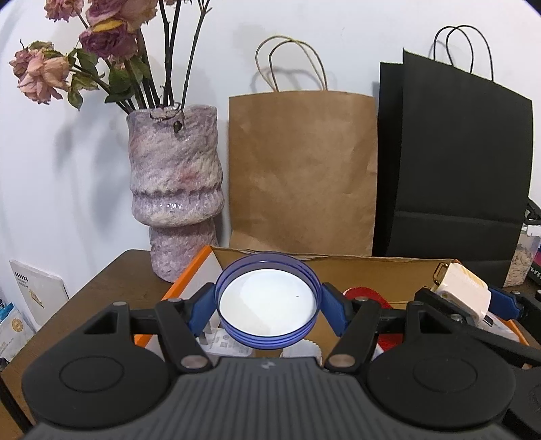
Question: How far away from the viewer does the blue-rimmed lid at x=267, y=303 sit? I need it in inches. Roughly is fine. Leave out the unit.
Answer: 6

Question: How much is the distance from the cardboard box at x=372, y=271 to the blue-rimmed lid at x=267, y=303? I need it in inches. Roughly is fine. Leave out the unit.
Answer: 8

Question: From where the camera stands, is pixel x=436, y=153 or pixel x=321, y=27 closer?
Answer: pixel x=436, y=153

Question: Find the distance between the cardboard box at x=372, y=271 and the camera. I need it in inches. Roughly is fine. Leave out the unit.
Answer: 11

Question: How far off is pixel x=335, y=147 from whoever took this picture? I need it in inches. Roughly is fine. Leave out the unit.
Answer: 12

